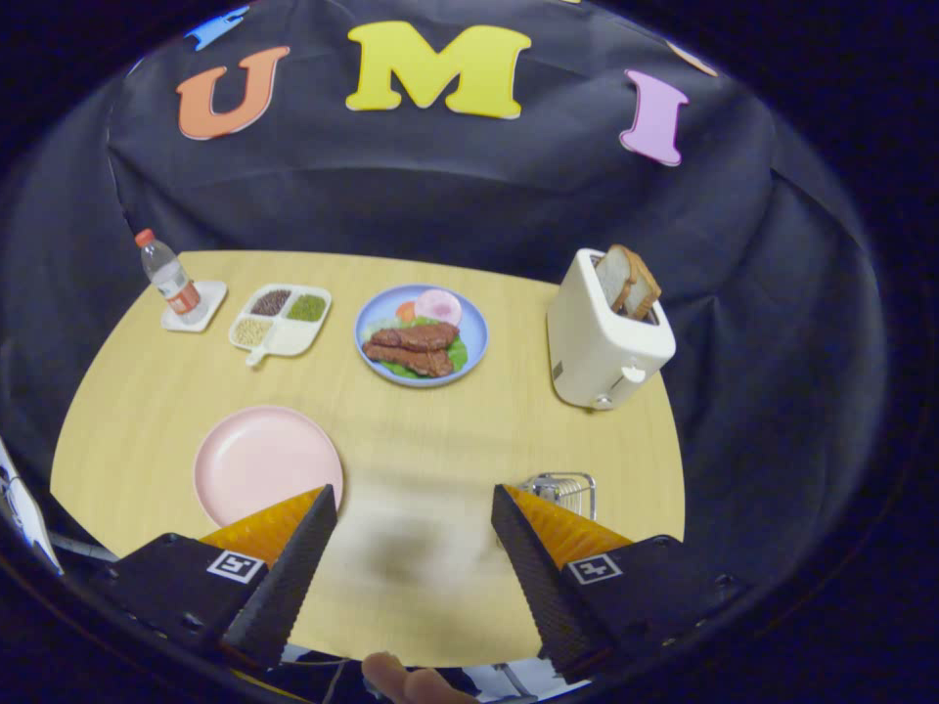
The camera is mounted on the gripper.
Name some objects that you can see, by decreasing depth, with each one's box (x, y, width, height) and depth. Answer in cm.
1. white divided dish: [161, 281, 66, 51], 52.7 cm
2. blue plate: [353, 284, 135, 103], 50.6 cm
3. white divided dish: [228, 284, 104, 72], 47.1 cm
4. cooked steak: [370, 322, 89, 30], 45.5 cm
5. cooked steak: [363, 341, 91, 36], 42.8 cm
6. pink plate: [193, 406, 149, 121], 35.0 cm
7. bread slice: [595, 244, 66, 77], 34.9 cm
8. white toaster: [547, 248, 129, 162], 34.4 cm

